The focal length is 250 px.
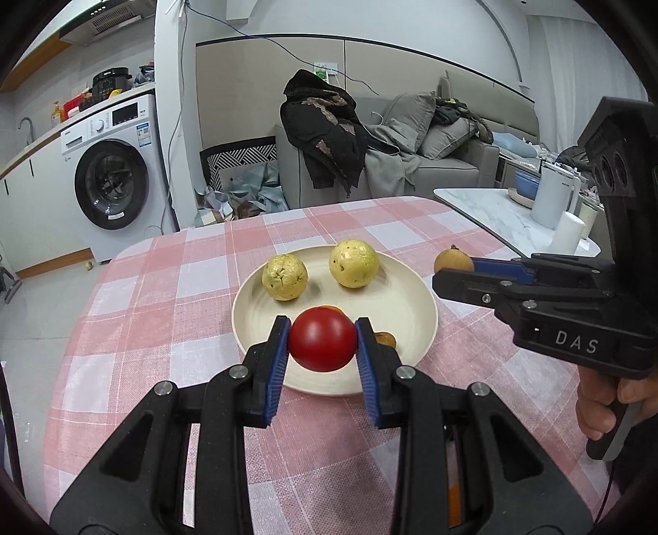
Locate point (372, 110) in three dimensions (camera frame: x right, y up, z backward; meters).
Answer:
(0.459, 1.336, -1.989)

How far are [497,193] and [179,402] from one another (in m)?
1.385

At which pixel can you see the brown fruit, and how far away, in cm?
(452,261), 15.6 cm

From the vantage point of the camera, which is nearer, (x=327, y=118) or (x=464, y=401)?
(x=464, y=401)

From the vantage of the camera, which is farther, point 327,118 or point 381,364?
point 327,118

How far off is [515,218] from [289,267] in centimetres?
94.5

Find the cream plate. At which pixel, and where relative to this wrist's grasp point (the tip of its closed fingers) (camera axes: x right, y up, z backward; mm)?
(255,313), offset (-73, -26, -139)

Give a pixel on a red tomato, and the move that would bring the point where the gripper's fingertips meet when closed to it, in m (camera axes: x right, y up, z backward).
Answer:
(323, 340), offset (0.001, -0.002, 0.022)

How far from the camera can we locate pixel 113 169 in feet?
3.319

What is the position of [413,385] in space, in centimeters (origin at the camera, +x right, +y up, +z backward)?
(2.9, -4.1, -7.0)

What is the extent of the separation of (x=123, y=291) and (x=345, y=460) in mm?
364

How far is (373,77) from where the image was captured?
6.119ft

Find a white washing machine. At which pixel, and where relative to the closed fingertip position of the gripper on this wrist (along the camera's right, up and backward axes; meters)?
[111,177], offset (-1.225, 0.504, -0.905)

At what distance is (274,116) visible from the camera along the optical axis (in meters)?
1.797

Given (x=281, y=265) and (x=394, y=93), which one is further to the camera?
(x=394, y=93)

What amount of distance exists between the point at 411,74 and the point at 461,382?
272.5cm

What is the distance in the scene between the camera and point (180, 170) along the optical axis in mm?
1147

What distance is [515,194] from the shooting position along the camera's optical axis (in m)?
0.918

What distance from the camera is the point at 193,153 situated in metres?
1.329

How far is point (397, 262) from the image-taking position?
0.311 meters

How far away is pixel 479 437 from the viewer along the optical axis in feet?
0.154
